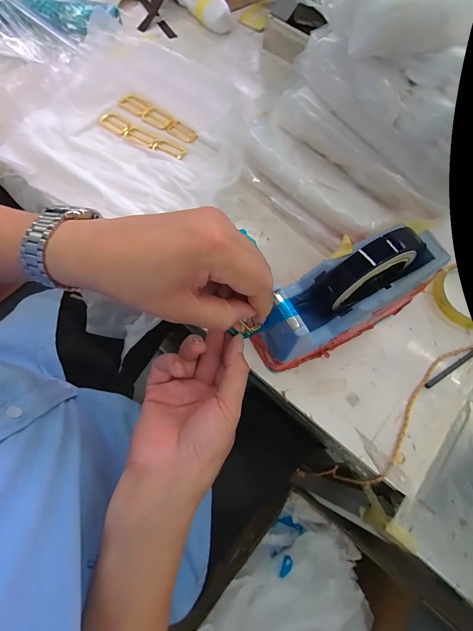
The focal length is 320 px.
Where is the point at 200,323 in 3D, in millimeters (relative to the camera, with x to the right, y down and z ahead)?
(-27, 6, 236)

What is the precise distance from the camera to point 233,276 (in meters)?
0.211

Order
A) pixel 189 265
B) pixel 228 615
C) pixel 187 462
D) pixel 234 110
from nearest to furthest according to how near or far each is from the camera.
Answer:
pixel 189 265
pixel 187 462
pixel 234 110
pixel 228 615

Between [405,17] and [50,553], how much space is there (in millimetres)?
431

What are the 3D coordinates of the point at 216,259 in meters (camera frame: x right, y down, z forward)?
(-0.013, -0.035, 0.198)

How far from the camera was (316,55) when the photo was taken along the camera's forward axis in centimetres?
29.2

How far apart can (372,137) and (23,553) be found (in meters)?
0.432

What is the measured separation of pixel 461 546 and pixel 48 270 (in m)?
0.430

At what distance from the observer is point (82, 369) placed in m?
0.422

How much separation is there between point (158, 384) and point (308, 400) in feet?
0.521

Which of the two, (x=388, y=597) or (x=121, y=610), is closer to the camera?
(x=121, y=610)

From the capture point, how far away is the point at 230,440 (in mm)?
251

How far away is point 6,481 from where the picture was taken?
0.681ft

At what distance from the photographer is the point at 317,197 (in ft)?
1.230

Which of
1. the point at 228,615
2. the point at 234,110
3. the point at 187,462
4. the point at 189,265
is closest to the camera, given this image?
the point at 189,265

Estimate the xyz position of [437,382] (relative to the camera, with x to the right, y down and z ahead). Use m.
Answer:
(0.224, 0.074, 0.353)

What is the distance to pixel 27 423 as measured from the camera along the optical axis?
24.8cm

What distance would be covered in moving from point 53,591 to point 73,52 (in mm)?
634

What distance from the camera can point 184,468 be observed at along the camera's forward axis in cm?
22.7

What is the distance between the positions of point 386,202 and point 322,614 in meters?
0.747

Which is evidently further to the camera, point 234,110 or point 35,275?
point 234,110

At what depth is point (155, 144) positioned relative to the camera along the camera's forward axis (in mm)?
467

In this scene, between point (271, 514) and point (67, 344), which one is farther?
point (271, 514)
